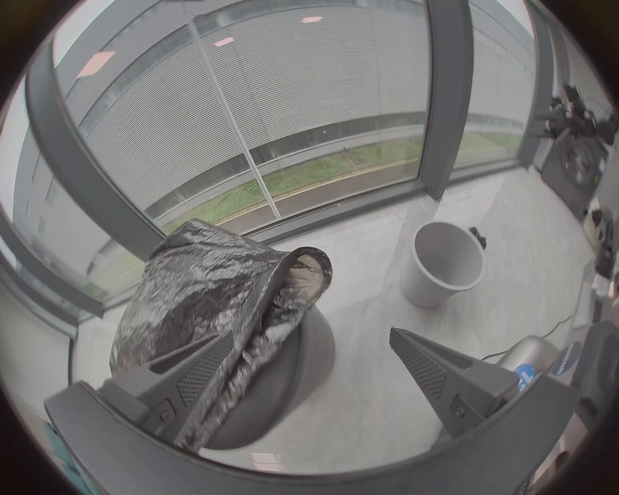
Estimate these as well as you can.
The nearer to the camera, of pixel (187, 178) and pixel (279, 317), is pixel (279, 317).
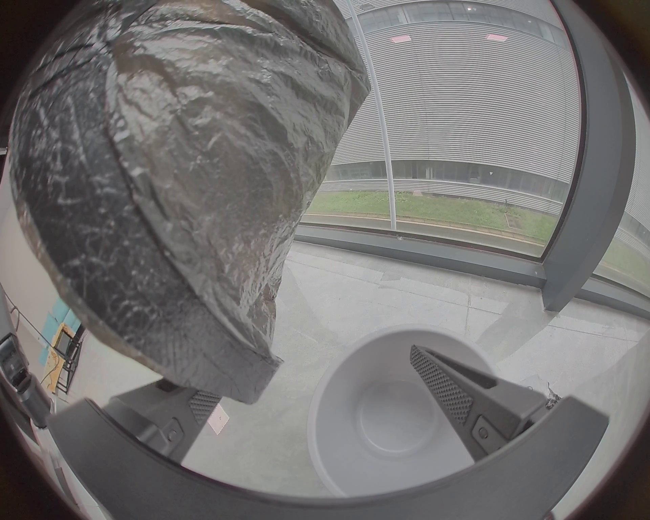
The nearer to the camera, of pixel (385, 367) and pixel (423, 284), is pixel (385, 367).
